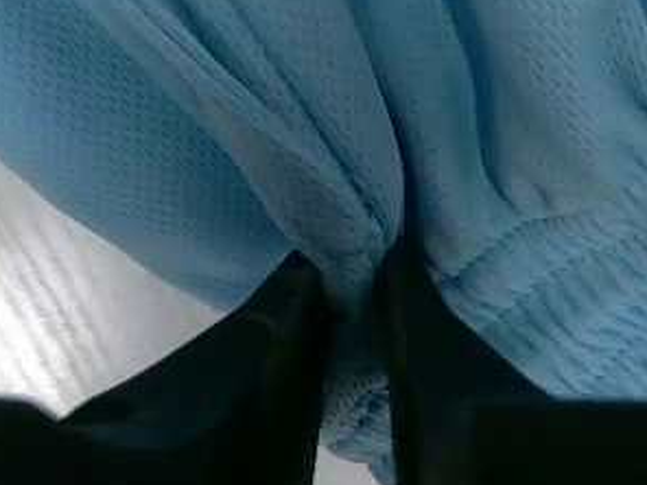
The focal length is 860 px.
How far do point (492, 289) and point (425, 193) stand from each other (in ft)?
0.071

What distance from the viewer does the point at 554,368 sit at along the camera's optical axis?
5.99 inches

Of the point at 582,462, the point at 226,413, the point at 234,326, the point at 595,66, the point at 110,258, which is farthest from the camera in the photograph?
the point at 110,258

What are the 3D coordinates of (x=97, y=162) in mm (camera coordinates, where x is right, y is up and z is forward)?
(-35, 13, 136)

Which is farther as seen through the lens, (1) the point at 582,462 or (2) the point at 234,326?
(2) the point at 234,326

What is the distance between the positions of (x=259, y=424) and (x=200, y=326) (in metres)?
0.109

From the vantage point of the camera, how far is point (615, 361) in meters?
0.154

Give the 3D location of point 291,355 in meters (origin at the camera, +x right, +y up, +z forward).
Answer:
(-0.003, -0.013, 0.100)

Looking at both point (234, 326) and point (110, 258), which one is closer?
point (234, 326)

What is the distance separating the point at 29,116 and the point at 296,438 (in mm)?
64

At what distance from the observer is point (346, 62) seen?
0.430ft

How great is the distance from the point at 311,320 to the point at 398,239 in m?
0.026

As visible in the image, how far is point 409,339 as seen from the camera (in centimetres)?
9.7

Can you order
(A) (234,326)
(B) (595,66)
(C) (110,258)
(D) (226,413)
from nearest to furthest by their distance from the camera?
1. (D) (226,413)
2. (A) (234,326)
3. (B) (595,66)
4. (C) (110,258)

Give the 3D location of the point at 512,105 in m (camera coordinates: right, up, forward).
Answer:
(0.031, 0.022, 0.137)

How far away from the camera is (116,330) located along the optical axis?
0.600 feet

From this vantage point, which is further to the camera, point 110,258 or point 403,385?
point 110,258

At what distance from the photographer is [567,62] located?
0.430 feet

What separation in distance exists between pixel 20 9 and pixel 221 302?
0.059 metres

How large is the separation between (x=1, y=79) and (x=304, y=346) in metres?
0.061

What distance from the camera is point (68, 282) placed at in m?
0.175

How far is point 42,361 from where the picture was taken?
0.603 feet

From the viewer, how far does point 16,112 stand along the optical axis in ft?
0.430
